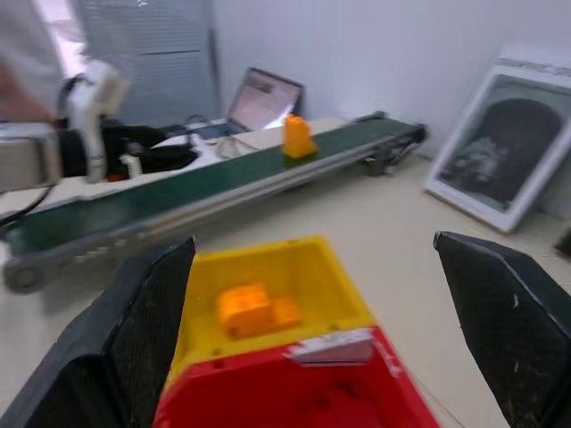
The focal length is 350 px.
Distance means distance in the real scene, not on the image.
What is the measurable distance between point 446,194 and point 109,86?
516 millimetres

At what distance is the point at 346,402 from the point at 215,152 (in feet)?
2.01

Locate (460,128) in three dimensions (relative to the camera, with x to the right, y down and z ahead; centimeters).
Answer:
(29.9, -14.3, 58.3)

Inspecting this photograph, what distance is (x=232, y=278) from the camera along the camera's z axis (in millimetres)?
355

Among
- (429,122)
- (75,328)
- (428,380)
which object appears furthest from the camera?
(429,122)

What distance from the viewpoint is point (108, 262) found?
438mm

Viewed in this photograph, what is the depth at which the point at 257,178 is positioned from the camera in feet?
1.61

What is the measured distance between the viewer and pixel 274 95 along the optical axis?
1252 millimetres

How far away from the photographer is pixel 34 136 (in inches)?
12.01

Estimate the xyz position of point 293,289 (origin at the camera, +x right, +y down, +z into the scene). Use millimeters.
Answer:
(12, 82, 385)

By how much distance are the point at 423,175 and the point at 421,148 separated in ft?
0.31

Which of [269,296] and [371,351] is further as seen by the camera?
[269,296]

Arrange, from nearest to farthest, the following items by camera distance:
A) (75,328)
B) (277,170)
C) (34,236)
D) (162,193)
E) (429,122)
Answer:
(75,328) < (34,236) < (162,193) < (277,170) < (429,122)

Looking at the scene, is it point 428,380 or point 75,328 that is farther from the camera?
point 428,380

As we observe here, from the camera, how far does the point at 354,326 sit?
0.26 m

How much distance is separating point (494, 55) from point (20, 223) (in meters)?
0.73

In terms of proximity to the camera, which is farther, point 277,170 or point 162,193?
point 277,170

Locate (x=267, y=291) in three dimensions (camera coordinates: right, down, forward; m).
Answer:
(-0.016, 0.082, 0.374)

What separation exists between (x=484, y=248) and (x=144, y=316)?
76 mm

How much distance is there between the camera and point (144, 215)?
1.321 ft

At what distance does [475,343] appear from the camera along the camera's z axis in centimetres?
8.3

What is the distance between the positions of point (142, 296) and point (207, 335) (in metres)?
0.30

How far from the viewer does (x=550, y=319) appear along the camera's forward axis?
6.1 centimetres
